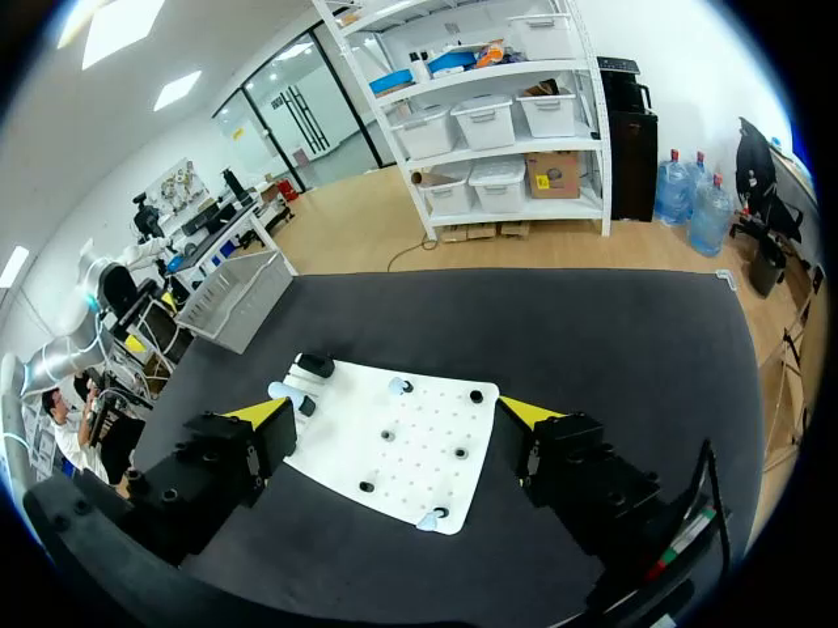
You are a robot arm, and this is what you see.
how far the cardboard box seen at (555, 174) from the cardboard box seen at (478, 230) 0.618 m
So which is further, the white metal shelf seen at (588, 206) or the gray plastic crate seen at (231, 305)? The white metal shelf
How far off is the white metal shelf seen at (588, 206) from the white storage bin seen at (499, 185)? 0.563 m
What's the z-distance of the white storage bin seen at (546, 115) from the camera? 0.967 m
